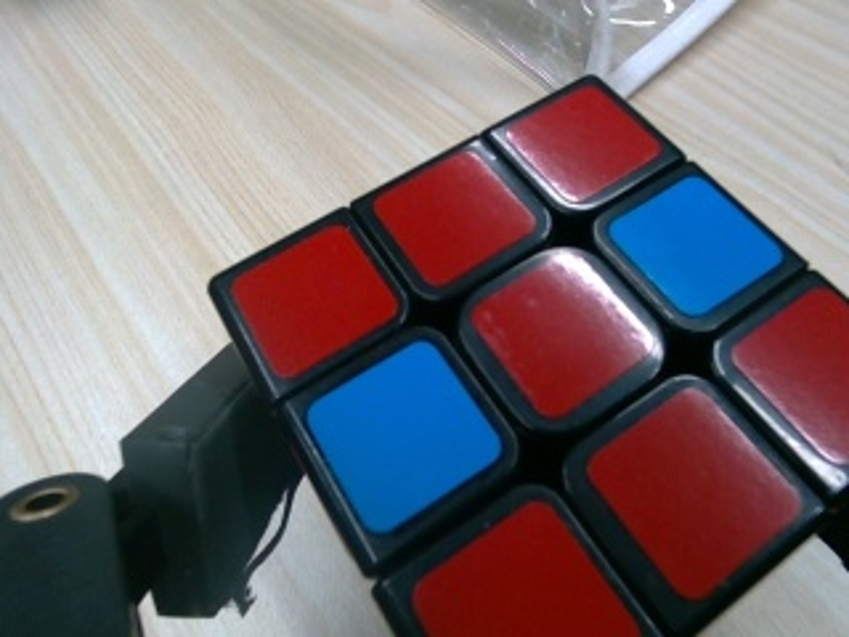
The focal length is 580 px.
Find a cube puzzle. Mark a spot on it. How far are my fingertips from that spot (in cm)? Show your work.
Where the fingertips would meet: pixel (522, 351), depth ≈ 11.2 cm
Cube puzzle: pixel (587, 396), depth ≈ 6.1 cm
Ahead = object depth − fingertip depth = 6.1 − 11.2 = -5.1 cm
Right of the fingertips ≈ 0.3 cm
Down from the fingertips ≈ 0.2 cm
Distance = √(ahead² + right² + down²) = √((-5.1)² + 0.3² + 0.2²) = 5.1 cm
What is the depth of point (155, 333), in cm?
15.6
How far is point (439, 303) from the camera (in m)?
0.067
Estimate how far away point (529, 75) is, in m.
0.198
